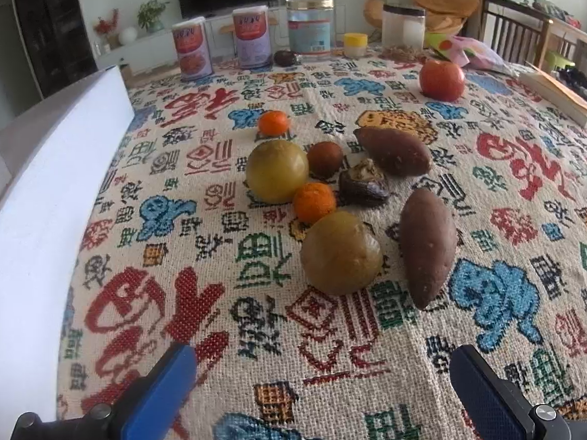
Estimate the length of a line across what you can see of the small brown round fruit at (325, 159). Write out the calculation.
Physical size ≈ 3.3 cm
Endpoints: (323, 141), (329, 179)
Size in the image = sqrt((329 - 323)^2 + (179 - 141)^2) = 38 px
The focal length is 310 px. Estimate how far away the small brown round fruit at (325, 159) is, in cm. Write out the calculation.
Depth = focal length * physical size / size in the image = 310 * 3.3 / 38 = 26.9 cm
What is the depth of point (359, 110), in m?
0.348
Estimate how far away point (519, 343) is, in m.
0.164
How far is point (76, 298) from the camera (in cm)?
19.3
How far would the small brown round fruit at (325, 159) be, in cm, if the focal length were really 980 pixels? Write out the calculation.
Depth = focal length * physical size / size in the image = 980 * 3.3 / 38 = 85.1 cm
